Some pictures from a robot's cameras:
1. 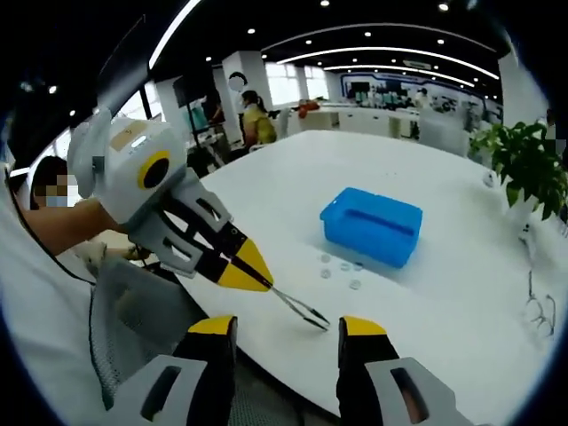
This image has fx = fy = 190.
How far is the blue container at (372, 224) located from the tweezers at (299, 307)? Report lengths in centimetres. 22.0
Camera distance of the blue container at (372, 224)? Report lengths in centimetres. 35.2
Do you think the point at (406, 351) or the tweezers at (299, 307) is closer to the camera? point at (406, 351)
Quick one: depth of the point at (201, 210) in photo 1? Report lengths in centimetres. 14.7
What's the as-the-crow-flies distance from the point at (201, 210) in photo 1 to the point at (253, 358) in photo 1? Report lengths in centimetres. 19.3
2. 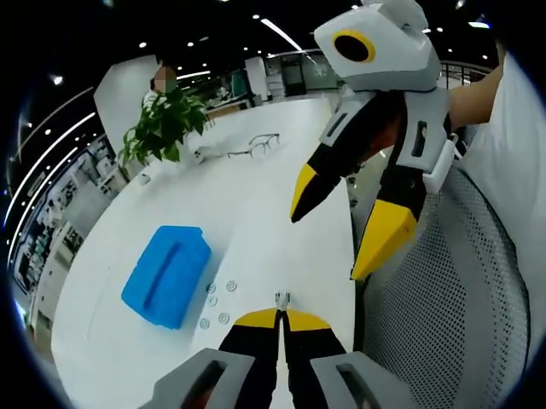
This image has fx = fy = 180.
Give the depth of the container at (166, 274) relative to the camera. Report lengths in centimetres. 27.6
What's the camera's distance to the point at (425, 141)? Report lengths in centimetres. 6.9
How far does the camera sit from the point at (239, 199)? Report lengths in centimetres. 39.3
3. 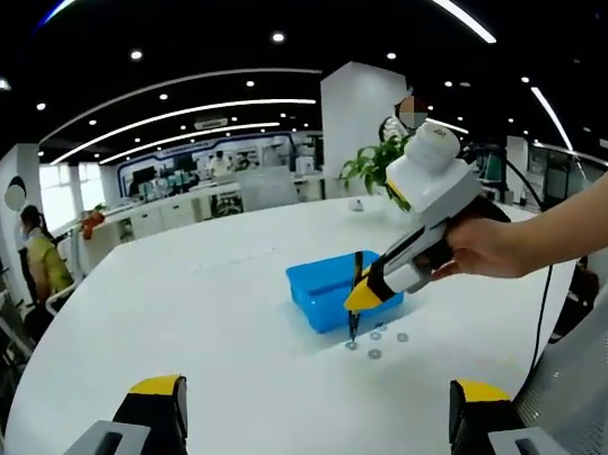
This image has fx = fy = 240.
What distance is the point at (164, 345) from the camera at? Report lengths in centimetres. 28.7
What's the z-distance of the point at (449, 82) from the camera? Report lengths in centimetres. 288.5
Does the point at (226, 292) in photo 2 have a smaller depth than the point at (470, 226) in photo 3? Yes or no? No.
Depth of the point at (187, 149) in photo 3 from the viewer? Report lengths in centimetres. 475.3
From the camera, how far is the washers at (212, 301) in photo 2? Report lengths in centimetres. 23.4
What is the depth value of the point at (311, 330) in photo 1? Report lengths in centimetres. 21.8
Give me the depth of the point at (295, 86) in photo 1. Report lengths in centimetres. 479.3
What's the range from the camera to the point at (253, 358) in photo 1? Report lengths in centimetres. 19.5
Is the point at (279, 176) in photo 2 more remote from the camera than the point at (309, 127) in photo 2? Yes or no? No.
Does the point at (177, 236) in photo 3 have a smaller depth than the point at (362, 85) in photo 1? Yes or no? Yes.
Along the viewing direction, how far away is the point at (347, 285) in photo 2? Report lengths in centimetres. 21.7
